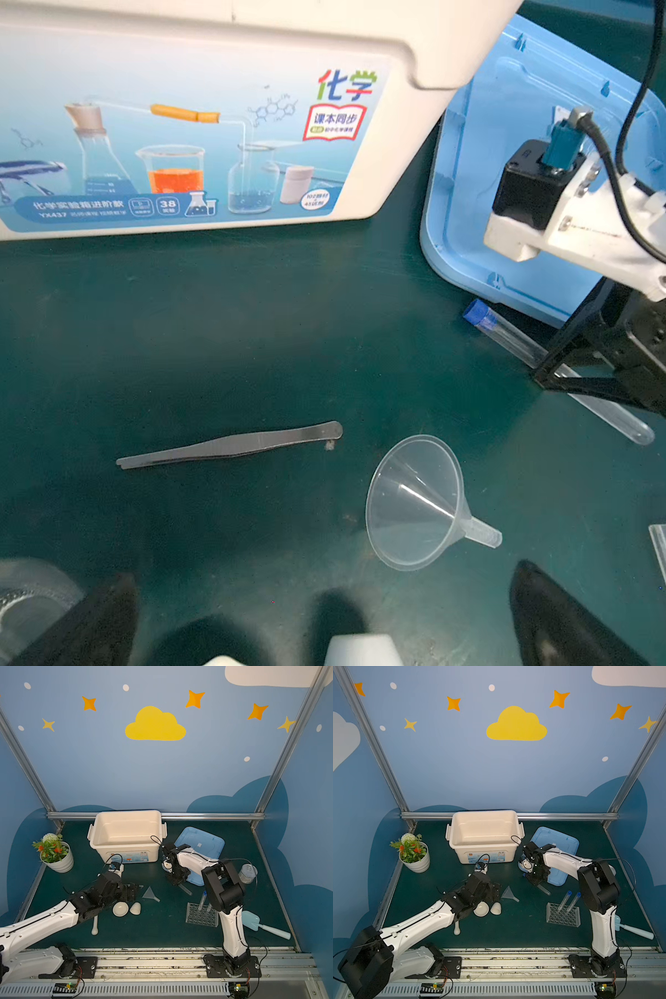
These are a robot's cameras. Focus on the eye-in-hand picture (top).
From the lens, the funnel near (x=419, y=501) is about 8.5 in away.
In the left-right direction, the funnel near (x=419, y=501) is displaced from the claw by 2.3 in to the right.
